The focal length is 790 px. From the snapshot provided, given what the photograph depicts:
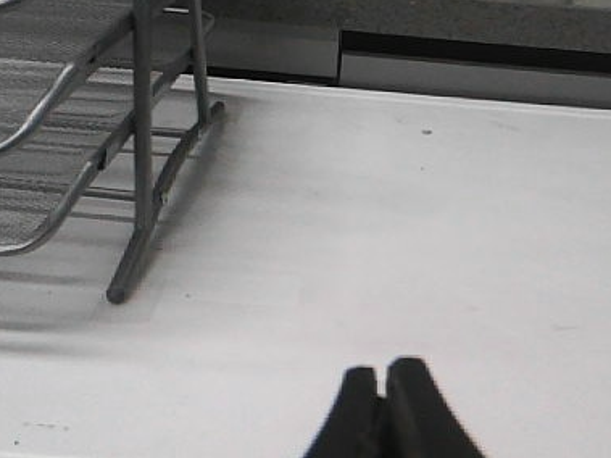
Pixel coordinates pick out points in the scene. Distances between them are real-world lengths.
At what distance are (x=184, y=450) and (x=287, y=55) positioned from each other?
455 mm

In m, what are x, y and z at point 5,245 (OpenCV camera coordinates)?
(-0.144, 0.008, 0.401)

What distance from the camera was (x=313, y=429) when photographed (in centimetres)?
36.2

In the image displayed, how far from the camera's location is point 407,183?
579 millimetres

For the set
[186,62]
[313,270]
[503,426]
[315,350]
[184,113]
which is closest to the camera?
[503,426]

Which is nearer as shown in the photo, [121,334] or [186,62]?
[121,334]

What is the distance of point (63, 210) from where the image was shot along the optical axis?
0.405 meters

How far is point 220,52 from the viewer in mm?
735

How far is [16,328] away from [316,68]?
15.73 inches

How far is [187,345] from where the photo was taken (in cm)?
41.0

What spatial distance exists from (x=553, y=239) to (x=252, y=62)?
347 millimetres

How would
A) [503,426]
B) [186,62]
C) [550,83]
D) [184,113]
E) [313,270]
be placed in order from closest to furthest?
[503,426] → [313,270] → [186,62] → [184,113] → [550,83]

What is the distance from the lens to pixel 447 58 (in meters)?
0.724

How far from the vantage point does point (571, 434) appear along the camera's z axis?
36.2 centimetres

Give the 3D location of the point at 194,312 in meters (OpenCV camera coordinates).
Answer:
(-0.059, 0.044, 0.435)

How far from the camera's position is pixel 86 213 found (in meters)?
0.520

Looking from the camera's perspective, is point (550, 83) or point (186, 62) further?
point (550, 83)

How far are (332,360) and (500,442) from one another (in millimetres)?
93

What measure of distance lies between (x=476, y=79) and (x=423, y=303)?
0.340 metres

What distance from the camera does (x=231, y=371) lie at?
1.293ft

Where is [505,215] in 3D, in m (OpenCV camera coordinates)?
(0.138, -0.009, 0.541)

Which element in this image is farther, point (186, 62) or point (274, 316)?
point (186, 62)

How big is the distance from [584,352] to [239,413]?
0.184 metres
